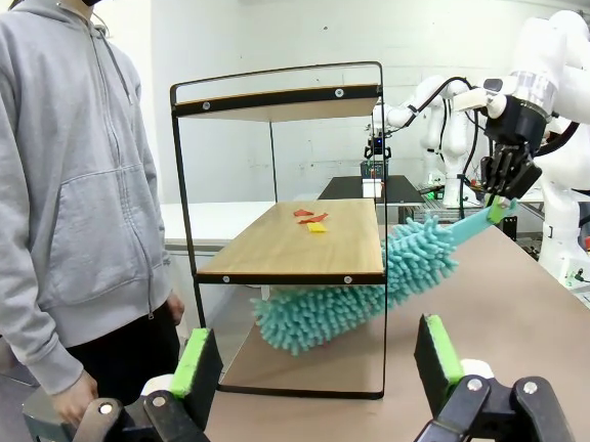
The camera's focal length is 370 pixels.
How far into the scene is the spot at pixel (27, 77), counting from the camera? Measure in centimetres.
36.4cm from the camera.
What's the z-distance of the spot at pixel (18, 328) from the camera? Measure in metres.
The spot at pixel (18, 328) sits about 0.342m away.
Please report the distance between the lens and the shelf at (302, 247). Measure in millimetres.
442mm from the camera.
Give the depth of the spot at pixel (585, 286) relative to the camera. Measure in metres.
The depth is 0.783m.
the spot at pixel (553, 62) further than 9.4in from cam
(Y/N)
Y
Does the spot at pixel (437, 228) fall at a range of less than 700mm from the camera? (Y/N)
Y
